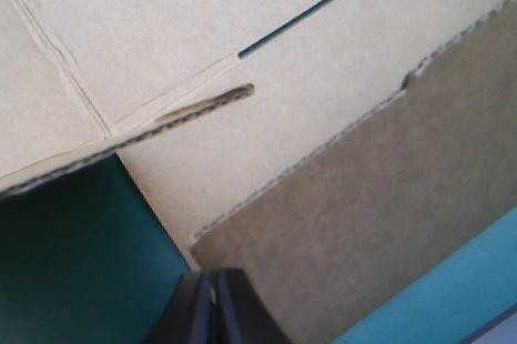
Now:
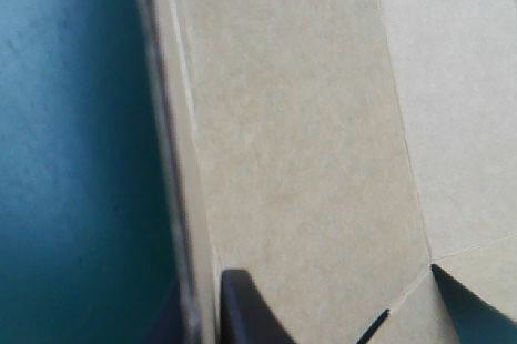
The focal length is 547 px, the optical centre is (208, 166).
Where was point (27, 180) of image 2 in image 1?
out of view
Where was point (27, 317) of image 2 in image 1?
out of view
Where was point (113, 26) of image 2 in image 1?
out of view
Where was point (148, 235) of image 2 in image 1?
out of view
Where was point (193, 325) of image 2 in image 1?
on the gripper
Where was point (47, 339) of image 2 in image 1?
out of view
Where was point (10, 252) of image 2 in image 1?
out of view
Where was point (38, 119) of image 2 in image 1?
out of view
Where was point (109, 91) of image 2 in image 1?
out of view
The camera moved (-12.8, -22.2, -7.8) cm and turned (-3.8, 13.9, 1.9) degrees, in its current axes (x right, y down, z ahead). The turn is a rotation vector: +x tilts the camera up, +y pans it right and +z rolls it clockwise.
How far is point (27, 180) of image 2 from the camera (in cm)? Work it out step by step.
Same point in image 1: out of view, so can't triangulate
Depth by eye ≈ 26.9 cm
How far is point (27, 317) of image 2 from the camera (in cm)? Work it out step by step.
Same point in image 1: out of view, so can't triangulate
Depth by eye ≈ 26.1 cm
